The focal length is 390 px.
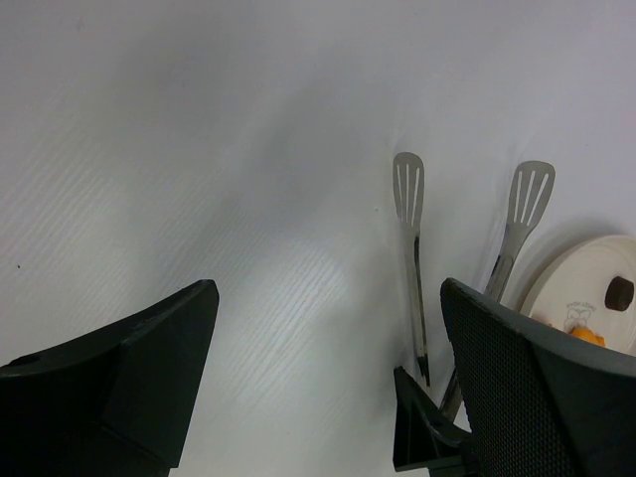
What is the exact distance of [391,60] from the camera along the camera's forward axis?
0.926ft

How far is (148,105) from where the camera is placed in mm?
237

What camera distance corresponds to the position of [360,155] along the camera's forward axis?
0.951 feet

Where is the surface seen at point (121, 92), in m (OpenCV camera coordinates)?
(-0.121, -0.088, 0.231)

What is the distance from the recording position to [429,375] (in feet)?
1.176

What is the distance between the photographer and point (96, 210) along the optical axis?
240mm

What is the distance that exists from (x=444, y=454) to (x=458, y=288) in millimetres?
170

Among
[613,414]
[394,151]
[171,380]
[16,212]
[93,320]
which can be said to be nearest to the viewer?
[613,414]

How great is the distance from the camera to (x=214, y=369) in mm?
288

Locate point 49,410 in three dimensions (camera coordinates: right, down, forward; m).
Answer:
(-0.046, 0.029, 0.065)

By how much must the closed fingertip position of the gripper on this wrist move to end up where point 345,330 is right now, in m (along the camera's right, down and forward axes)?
(0.017, 0.056, 0.169)

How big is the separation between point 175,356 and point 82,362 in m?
0.040

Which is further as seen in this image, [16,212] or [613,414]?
[16,212]

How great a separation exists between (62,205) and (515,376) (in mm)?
255

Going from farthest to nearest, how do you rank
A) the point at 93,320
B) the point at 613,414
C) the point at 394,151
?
1. the point at 394,151
2. the point at 93,320
3. the point at 613,414

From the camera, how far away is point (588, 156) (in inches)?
14.43

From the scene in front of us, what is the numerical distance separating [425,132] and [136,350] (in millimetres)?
270

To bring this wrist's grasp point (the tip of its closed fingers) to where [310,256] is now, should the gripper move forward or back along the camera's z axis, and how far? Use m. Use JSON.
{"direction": "forward", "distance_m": 0.145}

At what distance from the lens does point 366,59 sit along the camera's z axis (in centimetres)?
27.6

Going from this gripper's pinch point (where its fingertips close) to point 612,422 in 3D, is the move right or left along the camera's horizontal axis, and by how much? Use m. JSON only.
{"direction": "right", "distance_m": 0.042}

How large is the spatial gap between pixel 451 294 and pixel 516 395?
0.052 m

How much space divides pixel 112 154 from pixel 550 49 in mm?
352

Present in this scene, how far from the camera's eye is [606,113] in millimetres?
363

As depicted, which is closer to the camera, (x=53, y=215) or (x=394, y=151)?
(x=53, y=215)

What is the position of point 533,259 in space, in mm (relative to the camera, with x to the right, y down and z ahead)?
(202, 20, 371)

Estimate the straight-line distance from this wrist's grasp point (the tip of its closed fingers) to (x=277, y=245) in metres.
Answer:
0.140

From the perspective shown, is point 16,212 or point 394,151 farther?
point 394,151
